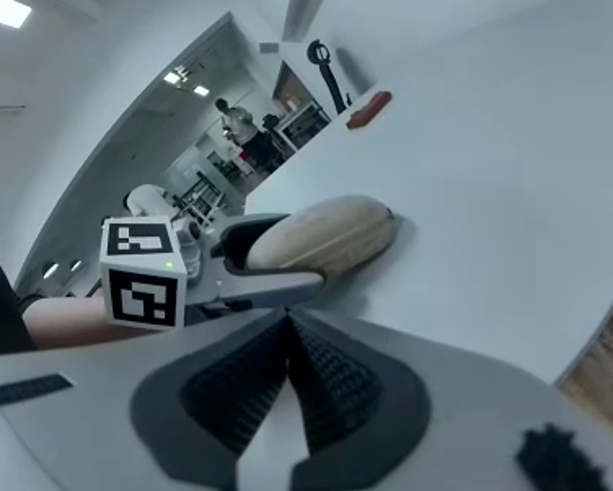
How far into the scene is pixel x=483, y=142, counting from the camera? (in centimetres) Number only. 25
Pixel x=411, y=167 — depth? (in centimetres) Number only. 33
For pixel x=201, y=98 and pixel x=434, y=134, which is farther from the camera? pixel x=201, y=98
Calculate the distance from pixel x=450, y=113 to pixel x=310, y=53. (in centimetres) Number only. 152
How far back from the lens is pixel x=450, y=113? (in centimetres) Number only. 34
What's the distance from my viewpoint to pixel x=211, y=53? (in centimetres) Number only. 319
